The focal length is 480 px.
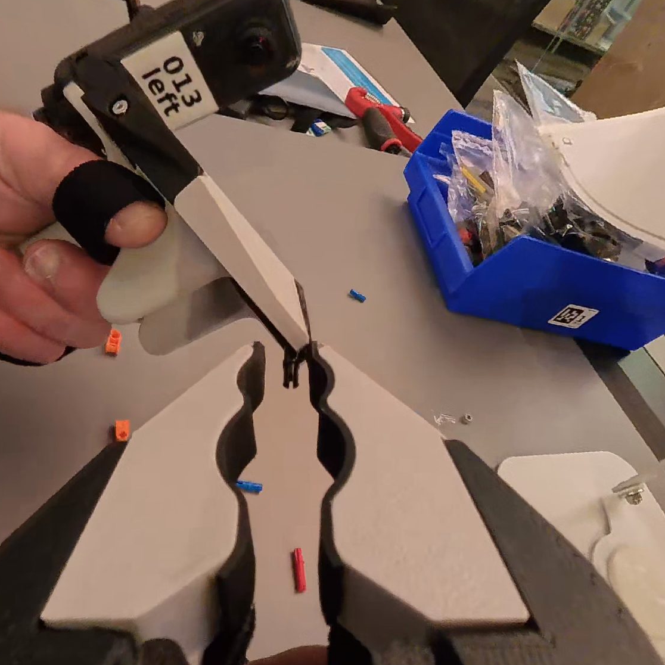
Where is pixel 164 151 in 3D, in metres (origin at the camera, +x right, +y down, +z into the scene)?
(-0.056, -0.057, 0.160)

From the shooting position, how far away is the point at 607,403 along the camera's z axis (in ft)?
1.66

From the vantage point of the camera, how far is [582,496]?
0.40 m

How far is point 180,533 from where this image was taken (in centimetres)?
7.0

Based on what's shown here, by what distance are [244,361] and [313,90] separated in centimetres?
67.2

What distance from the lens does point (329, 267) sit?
0.47 m

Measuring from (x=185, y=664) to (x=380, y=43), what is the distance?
1.16 meters

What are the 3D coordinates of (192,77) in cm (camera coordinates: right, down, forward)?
(-6.7, -11.5, 23.5)

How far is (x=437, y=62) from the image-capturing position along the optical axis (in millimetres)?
1166

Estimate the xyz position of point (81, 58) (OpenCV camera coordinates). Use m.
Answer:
(-0.103, -0.107, 0.200)

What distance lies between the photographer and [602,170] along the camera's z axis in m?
0.43

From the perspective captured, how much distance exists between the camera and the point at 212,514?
0.07 meters

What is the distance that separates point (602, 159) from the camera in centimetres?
44.4

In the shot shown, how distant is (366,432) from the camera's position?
96 mm
